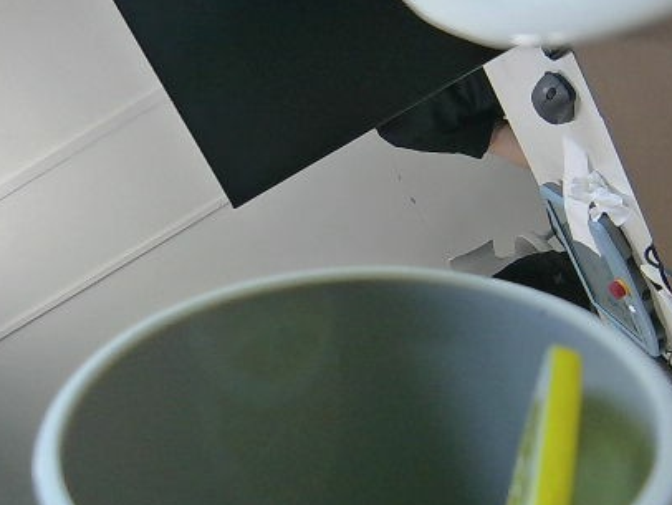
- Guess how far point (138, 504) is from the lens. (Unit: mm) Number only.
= 118
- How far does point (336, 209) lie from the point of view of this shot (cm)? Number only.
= 274.5
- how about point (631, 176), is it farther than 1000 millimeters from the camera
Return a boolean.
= false
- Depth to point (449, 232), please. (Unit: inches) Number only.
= 110.2
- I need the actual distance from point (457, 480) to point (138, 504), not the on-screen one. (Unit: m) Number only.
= 0.059
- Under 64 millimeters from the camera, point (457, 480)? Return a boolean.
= false
